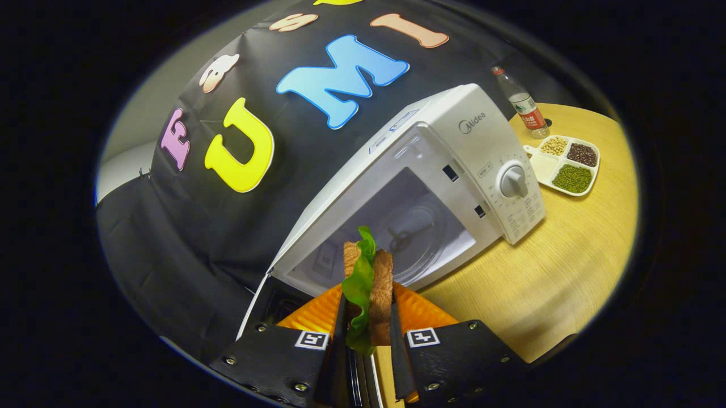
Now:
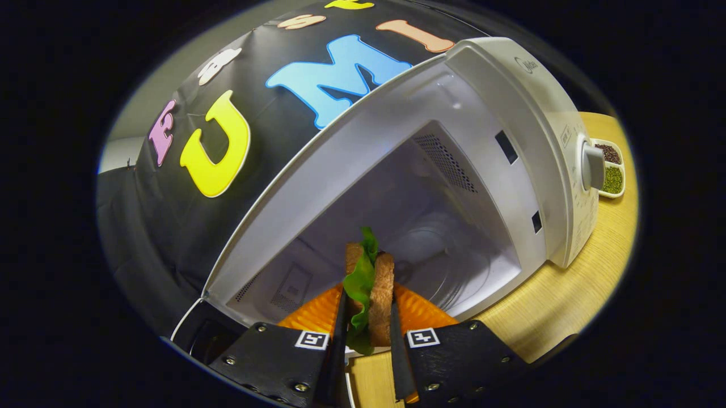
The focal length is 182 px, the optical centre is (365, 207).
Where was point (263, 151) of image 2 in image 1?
[286, 150]
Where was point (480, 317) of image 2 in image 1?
[455, 270]
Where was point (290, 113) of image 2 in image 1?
[304, 116]
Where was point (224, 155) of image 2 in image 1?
[251, 156]
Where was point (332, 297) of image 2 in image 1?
on the gripper
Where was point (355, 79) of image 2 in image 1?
[358, 81]
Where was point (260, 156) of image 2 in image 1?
[284, 154]
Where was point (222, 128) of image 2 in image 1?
[244, 133]
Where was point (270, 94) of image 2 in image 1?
[282, 99]
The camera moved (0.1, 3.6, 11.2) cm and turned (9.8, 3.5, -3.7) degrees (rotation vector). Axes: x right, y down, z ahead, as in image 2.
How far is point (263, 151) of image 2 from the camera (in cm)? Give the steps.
Match in image 1: (286, 150)
Lens distortion: too large to triangulate
Depth by eye: about 38.7 cm
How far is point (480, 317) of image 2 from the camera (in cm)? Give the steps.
Match in image 1: (455, 270)
Lens distortion: too large to triangulate
Depth by eye: about 13.3 cm
